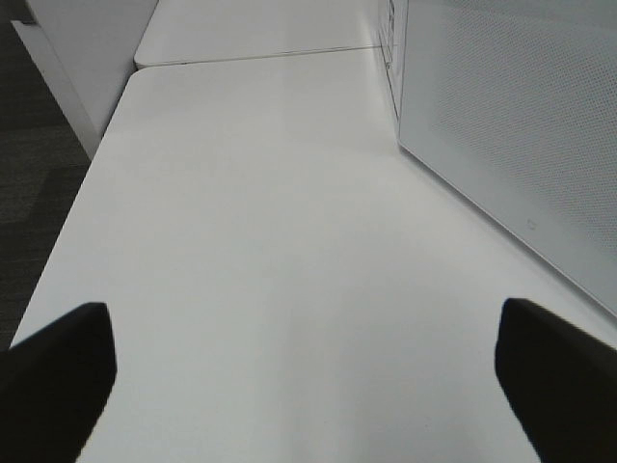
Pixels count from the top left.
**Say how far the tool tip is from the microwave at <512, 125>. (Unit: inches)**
12.4

